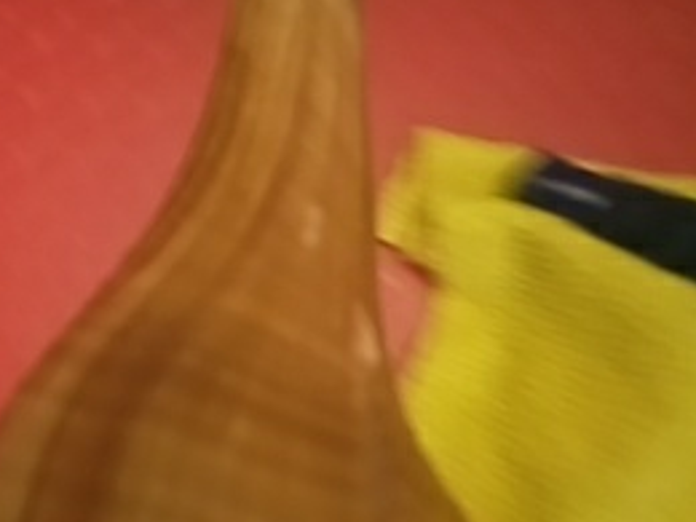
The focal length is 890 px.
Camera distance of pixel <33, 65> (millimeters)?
~173 millimeters
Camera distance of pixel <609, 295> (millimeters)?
~180 millimeters
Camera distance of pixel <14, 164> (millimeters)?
~169 millimeters
